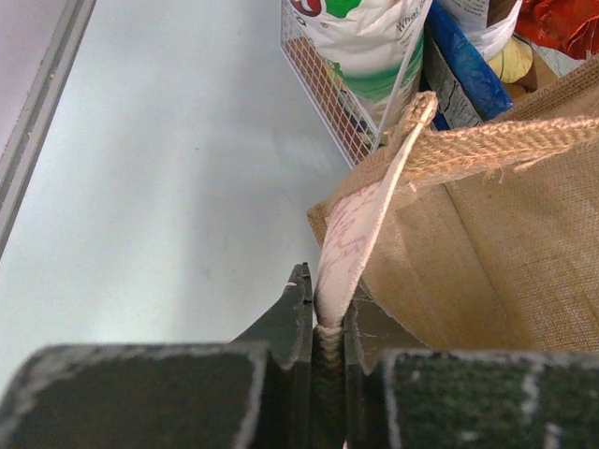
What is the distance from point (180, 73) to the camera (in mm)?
449

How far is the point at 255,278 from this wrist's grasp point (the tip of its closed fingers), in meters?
0.222

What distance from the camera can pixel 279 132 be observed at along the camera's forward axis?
42.5cm

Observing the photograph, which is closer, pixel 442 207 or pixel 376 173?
pixel 376 173

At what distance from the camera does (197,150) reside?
1.353 feet

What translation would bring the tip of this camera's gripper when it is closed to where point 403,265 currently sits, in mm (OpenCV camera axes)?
(81, 17, 203)

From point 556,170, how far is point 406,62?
136 mm

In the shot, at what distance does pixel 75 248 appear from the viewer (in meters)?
0.369

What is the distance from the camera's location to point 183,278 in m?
0.362

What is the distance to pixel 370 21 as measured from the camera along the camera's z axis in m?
0.260

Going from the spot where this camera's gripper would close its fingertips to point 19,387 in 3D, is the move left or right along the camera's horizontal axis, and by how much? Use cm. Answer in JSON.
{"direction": "left", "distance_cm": 3.6}

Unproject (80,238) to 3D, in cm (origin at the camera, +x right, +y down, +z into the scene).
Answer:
(-19.1, 1.2, 37.3)

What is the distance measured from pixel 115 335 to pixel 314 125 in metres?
0.270

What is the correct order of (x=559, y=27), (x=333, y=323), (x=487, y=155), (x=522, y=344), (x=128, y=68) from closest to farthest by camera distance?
1. (x=333, y=323)
2. (x=487, y=155)
3. (x=522, y=344)
4. (x=559, y=27)
5. (x=128, y=68)

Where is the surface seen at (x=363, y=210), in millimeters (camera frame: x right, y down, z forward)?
(18, -4, 111)

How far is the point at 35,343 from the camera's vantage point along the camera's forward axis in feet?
1.107

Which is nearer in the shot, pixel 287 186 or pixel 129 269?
pixel 129 269

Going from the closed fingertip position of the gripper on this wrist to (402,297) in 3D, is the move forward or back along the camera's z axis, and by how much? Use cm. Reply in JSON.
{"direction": "forward", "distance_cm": 19.7}

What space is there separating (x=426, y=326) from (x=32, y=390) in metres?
0.339

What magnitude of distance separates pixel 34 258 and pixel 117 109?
16.4 cm

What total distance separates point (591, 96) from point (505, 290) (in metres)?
0.210

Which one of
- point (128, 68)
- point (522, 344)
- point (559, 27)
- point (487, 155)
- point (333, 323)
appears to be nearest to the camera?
point (333, 323)

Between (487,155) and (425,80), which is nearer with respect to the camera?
(487,155)

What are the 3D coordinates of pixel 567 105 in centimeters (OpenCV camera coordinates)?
(11.0, -4.9, 15.4)

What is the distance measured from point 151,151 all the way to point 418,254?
0.907 ft

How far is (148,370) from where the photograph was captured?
3.5cm

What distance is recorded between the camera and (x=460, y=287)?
33.9 centimetres
